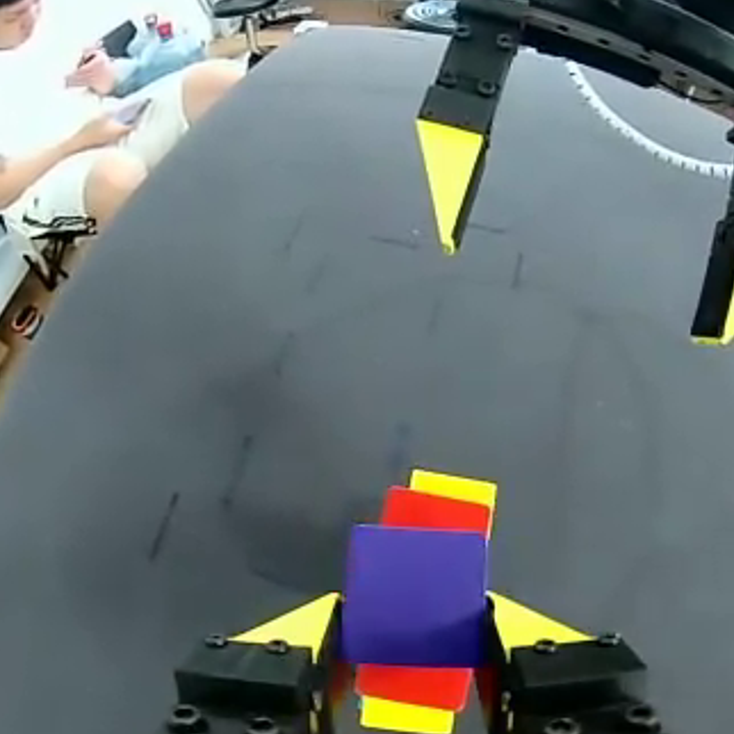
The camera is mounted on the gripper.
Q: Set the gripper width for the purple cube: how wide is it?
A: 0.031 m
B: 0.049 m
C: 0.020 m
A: A
